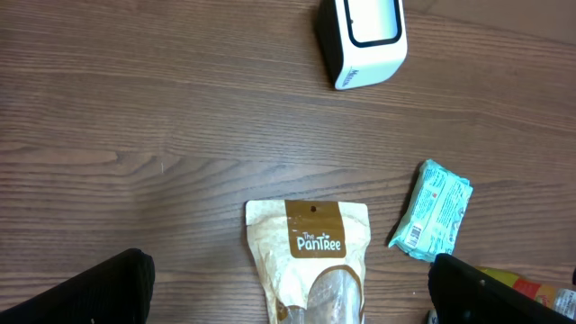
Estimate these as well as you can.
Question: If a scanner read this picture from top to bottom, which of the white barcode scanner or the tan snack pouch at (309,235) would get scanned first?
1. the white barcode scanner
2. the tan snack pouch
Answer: 1

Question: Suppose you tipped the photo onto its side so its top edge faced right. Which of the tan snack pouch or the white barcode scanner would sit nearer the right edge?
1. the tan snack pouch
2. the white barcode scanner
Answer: 2

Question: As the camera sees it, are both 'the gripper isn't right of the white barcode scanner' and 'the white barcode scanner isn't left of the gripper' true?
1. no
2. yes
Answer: 2

